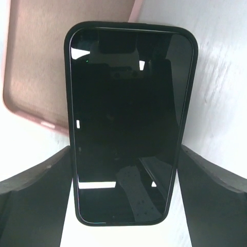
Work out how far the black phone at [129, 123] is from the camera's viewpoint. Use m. 0.133 m
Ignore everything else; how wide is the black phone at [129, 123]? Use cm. 7.7 cm
